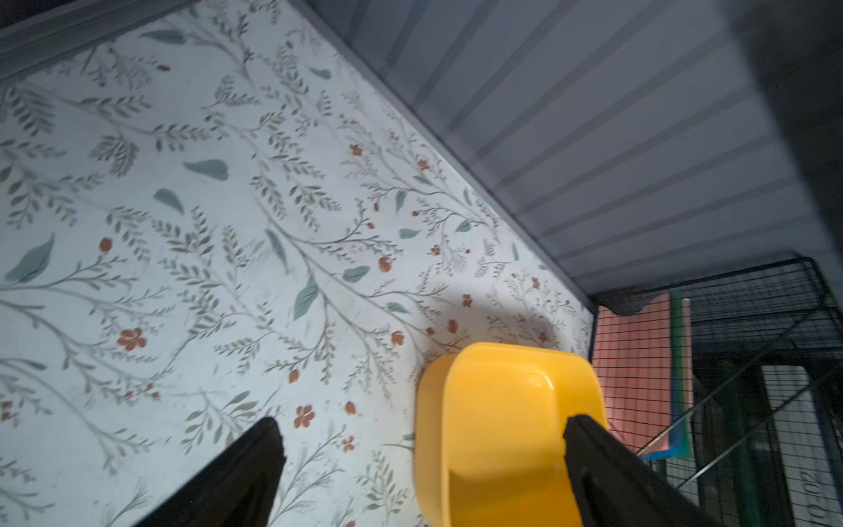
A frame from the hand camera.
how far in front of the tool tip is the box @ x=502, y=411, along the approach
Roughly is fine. 17 cm
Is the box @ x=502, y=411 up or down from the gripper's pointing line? down
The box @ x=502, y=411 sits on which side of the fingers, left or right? right
